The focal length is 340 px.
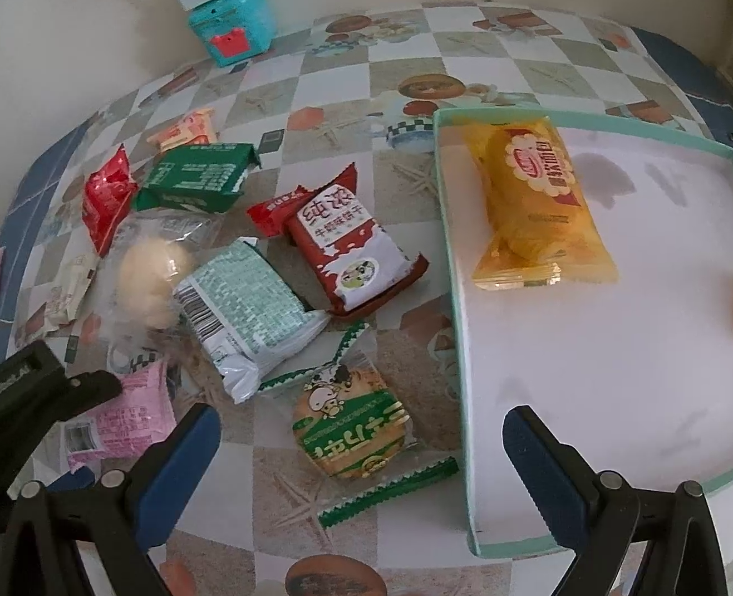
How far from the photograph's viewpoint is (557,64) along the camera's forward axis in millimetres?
230

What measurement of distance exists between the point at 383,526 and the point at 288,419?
0.073 m

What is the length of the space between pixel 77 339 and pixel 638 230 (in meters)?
0.428

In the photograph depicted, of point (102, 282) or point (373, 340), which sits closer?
point (373, 340)

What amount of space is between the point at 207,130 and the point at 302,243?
0.491ft

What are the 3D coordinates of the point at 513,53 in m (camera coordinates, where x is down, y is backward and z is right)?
(-0.233, -0.242, 0.141)

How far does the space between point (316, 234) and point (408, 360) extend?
78 millimetres

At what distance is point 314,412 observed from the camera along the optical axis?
143mm

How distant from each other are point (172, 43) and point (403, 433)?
0.533 meters

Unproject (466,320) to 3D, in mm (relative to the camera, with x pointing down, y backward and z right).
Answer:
(11, -164, 49)

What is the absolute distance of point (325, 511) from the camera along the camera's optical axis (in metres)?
0.134

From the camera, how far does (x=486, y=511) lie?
0.131 m

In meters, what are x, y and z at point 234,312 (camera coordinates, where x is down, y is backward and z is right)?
(0.007, -0.153, -0.062)

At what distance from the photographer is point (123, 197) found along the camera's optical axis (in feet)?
0.710

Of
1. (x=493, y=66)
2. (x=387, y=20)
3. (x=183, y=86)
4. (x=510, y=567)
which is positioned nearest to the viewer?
(x=510, y=567)

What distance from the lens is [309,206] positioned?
178 millimetres

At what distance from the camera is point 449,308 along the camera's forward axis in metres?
0.171

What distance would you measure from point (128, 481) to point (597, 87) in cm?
38.7

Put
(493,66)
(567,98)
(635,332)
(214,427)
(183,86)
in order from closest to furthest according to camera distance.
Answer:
(214,427)
(635,332)
(567,98)
(493,66)
(183,86)

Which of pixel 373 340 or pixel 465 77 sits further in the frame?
pixel 465 77

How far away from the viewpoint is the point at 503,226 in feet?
0.480

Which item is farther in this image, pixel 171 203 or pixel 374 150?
pixel 374 150

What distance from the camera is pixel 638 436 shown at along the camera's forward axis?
0.411ft
